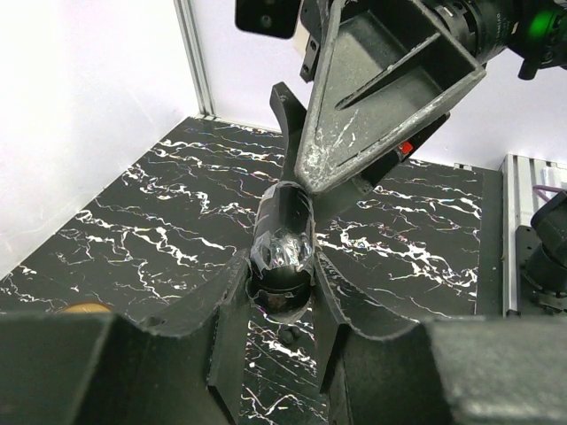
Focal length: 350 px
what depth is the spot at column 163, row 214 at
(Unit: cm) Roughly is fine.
64 cm
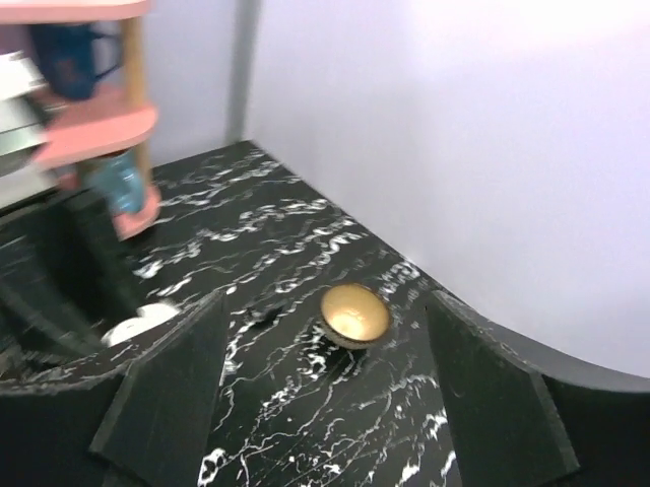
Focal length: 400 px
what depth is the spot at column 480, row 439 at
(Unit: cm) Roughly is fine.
9 cm
